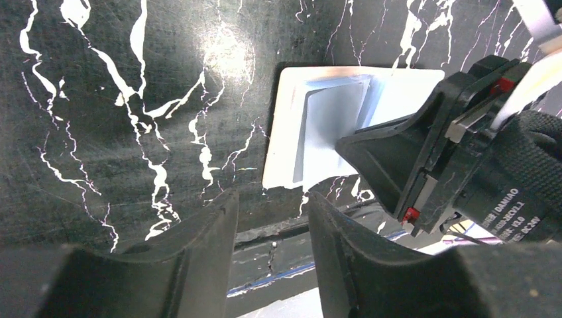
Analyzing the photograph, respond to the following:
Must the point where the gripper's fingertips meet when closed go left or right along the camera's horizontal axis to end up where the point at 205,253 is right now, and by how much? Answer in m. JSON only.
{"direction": "left", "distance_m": 0.017}

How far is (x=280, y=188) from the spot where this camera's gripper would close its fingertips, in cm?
10.9

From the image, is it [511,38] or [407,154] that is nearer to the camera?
[407,154]

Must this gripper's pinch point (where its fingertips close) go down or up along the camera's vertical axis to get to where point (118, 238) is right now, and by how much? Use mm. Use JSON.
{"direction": "down", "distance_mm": 40}

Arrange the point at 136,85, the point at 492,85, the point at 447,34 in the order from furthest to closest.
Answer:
the point at 447,34 > the point at 136,85 > the point at 492,85

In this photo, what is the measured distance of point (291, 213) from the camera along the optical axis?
287 mm

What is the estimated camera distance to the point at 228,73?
18.0cm

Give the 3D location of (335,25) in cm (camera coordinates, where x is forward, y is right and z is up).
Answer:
(19.3, 4.0, 9.2)

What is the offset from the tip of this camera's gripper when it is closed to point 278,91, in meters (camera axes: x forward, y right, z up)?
(0.050, 0.004, 0.066)

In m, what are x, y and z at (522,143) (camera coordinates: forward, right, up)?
(0.132, 0.116, 0.009)

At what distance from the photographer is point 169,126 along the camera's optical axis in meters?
0.183

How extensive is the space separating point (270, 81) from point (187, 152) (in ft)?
0.245

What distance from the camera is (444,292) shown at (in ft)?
0.111

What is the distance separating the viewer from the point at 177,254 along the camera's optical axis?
6.6cm

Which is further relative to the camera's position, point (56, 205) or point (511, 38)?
point (511, 38)

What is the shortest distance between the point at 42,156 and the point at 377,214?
13.52 inches

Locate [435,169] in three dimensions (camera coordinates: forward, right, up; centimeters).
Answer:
(15.8, 8.9, -0.4)

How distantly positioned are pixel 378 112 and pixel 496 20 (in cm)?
14.3

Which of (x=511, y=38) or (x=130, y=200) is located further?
(x=511, y=38)

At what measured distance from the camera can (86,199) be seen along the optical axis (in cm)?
18.6

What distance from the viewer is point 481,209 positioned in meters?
0.146

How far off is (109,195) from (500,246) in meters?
0.210

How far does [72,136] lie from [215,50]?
9.5 centimetres

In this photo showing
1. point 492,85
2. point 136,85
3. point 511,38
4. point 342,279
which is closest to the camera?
point 342,279

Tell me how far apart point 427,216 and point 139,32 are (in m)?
0.188

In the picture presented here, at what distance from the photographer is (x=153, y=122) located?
0.177 m

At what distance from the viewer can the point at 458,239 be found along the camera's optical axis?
0.527m
